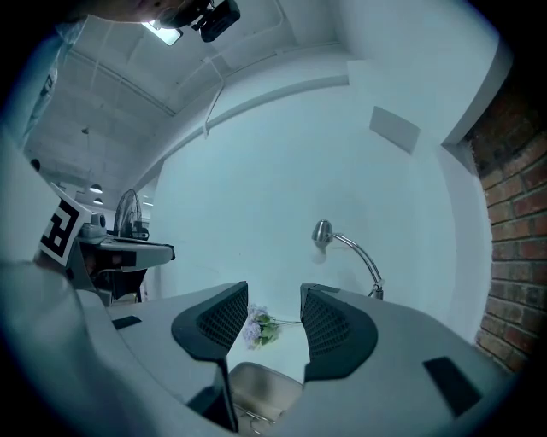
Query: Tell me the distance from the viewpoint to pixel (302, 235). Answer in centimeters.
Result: Roughly 51.7 cm from the viewpoint.
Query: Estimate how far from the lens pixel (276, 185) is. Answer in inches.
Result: It's roughly 24.0 in from the lens.
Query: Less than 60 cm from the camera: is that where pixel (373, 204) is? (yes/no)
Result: yes
